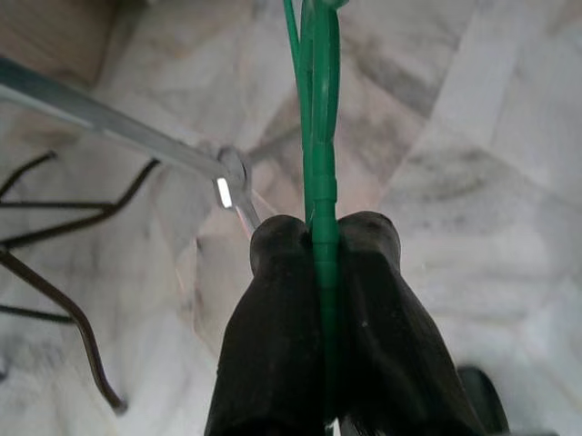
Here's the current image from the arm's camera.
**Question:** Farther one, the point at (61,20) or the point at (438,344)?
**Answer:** point at (61,20)

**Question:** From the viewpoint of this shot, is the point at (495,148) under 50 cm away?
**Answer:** No.

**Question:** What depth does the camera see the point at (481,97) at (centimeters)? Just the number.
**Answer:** 68.0

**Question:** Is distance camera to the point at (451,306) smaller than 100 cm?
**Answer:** Yes.

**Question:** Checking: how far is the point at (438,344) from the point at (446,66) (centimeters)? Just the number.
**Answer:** 78.6

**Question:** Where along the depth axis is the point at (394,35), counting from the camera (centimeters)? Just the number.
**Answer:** 77.5

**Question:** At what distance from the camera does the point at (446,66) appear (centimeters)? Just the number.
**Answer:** 71.8

